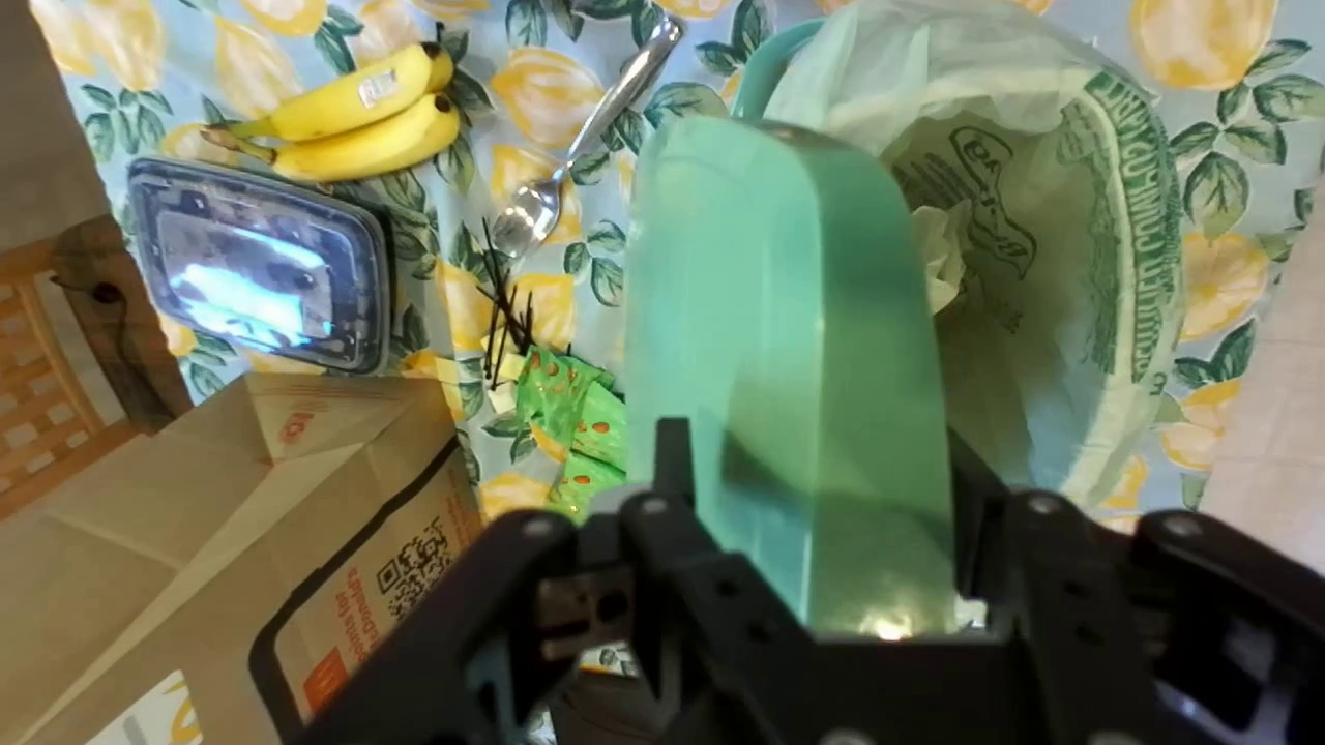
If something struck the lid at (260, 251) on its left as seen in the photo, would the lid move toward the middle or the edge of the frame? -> The middle
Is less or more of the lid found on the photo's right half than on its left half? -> Less
